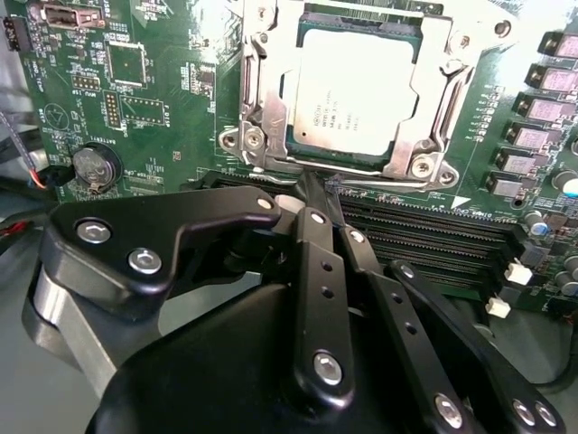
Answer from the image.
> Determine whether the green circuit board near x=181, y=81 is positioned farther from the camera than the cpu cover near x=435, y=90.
Yep.
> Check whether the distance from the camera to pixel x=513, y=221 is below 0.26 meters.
Yep.
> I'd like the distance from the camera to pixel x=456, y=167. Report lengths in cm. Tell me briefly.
The camera is separated from pixel x=456, y=167 by 14.6 centimeters.
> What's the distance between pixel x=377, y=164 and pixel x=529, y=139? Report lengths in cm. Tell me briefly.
Pixel x=377, y=164 and pixel x=529, y=139 sit about 5.5 centimeters from each other.
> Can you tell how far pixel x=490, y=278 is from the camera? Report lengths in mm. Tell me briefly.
The estimated depth of pixel x=490, y=278 from the camera is 161 millimeters.
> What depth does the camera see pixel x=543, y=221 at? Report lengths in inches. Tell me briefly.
The camera sees pixel x=543, y=221 at a depth of 5.7 inches.
